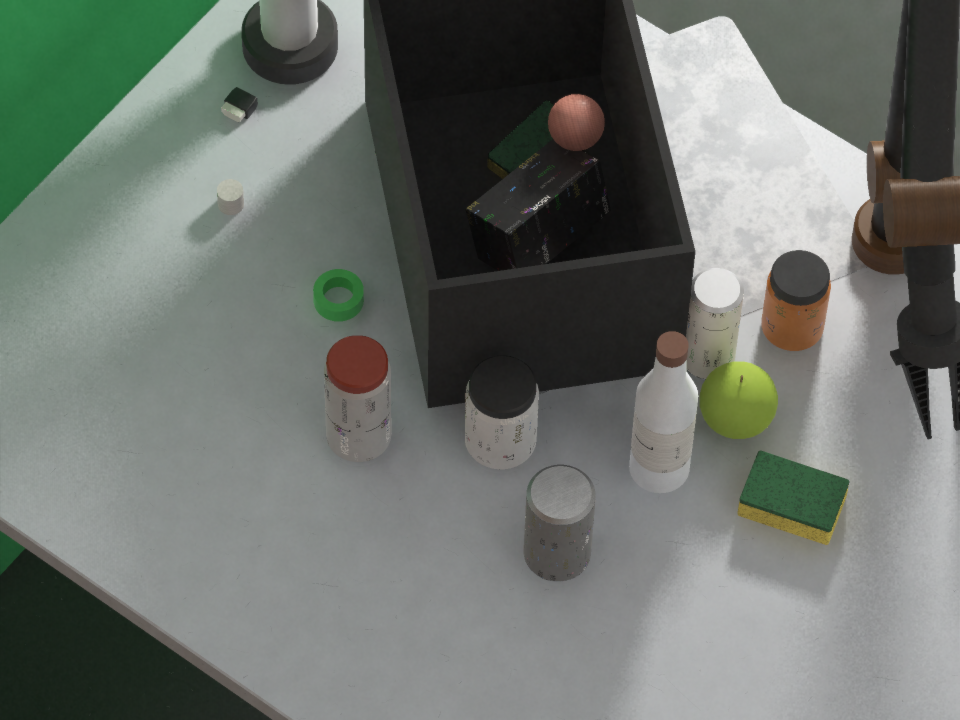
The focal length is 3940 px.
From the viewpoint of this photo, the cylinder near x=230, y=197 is 4.04 meters away.
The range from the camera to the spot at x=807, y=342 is 3.97 meters.
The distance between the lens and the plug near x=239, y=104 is 4.11 meters.
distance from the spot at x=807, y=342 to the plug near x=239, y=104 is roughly 0.65 meters
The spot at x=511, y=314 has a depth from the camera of 3.82 meters.
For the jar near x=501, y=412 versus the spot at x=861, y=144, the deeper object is the spot at x=861, y=144.
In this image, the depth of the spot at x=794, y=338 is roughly 3.95 meters.
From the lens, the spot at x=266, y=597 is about 3.83 meters away.
